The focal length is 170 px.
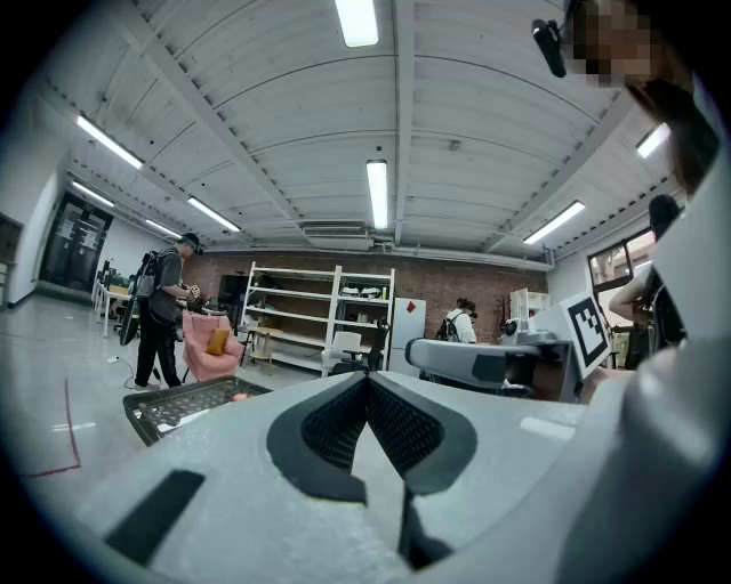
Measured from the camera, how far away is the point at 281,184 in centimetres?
232.1

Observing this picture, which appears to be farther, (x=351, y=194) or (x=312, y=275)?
(x=312, y=275)

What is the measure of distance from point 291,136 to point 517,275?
513.5 cm

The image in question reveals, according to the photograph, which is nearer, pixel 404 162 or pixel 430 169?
pixel 404 162

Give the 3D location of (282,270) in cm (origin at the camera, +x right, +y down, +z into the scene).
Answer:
(-172.9, -34.7, 337.7)

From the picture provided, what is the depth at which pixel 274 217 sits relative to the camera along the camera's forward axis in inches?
129.76

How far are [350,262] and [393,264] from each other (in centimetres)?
98.9

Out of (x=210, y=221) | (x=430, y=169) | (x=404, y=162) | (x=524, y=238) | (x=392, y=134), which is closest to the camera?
(x=392, y=134)

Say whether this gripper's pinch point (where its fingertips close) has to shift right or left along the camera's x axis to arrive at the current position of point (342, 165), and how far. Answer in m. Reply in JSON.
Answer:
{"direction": "left", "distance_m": 0.318}

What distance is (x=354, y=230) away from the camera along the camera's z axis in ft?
10.610

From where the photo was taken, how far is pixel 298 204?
2.859 meters

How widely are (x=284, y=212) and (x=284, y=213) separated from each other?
0.133 feet

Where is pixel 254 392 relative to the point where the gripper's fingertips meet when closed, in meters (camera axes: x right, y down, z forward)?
(-0.584, 0.492, 0.608)

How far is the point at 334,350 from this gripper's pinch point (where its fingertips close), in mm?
2975

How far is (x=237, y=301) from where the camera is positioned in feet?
12.079

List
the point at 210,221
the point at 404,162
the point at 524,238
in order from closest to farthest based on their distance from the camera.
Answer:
the point at 404,162 → the point at 524,238 → the point at 210,221

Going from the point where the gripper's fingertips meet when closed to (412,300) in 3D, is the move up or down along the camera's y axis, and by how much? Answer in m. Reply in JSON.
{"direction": "down", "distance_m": 0.172}

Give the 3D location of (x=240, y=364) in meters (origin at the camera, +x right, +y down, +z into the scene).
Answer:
(-2.231, 1.371, 2.530)

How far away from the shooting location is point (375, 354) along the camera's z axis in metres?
2.000

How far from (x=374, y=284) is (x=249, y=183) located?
2.951 m

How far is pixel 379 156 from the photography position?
176.4 cm

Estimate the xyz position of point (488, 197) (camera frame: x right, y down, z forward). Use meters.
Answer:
(1.797, -1.324, 2.067)

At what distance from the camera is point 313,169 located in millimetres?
2027

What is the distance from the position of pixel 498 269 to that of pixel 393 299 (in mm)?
2668

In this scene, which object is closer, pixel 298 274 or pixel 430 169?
pixel 430 169

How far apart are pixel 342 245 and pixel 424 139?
261.2 cm

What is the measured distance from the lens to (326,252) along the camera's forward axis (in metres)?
4.079
